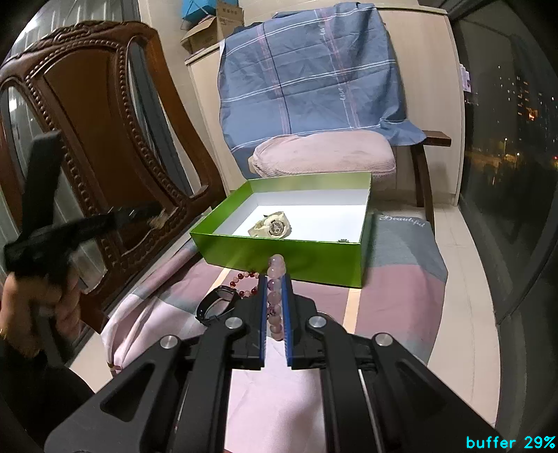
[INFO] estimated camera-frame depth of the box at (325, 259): 24.4 cm
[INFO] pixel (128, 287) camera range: 28.9 cm
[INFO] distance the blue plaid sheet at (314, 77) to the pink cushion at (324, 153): 65.2 cm
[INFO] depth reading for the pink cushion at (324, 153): 48.8 cm
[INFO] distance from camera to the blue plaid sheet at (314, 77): 83.9 cm
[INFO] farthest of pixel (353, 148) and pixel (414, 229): pixel (353, 148)
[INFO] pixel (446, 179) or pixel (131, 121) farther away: pixel (446, 179)
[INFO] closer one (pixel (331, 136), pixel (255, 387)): pixel (255, 387)
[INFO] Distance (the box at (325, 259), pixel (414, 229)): 18.4 cm
